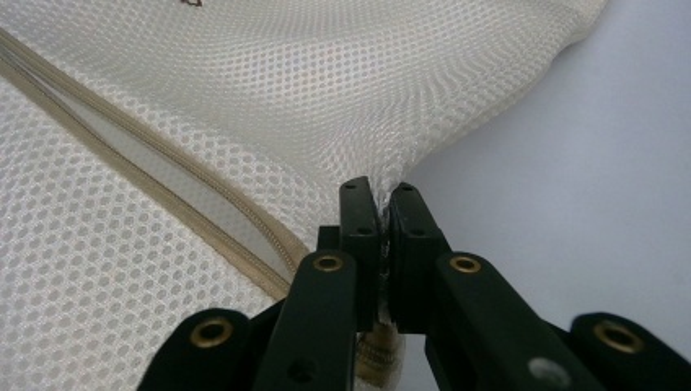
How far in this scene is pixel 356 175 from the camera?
0.436 ft

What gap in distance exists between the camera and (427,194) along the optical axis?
0.170 meters

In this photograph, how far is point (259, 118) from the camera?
0.175 metres

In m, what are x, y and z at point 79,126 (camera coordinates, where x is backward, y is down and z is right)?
(-0.159, -0.031, -0.120)

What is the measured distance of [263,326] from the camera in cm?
6.3

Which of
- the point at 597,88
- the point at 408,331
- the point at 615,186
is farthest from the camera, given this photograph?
the point at 597,88

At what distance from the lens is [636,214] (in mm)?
159

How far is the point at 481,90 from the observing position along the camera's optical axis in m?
0.152

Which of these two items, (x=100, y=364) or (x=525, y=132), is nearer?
(x=100, y=364)

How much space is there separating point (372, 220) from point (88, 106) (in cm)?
15.5

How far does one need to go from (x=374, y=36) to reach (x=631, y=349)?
178 mm

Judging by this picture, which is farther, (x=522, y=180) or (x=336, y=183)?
(x=522, y=180)

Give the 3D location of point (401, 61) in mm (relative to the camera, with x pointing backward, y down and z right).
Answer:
(-181, -69, 29)

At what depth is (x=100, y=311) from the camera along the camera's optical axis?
4.27 inches

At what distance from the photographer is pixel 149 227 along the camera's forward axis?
0.127m

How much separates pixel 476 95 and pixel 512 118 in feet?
0.169

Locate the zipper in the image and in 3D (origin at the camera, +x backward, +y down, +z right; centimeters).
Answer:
(163,196), at (-13.7, 0.0, -7.0)

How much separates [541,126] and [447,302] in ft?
0.516
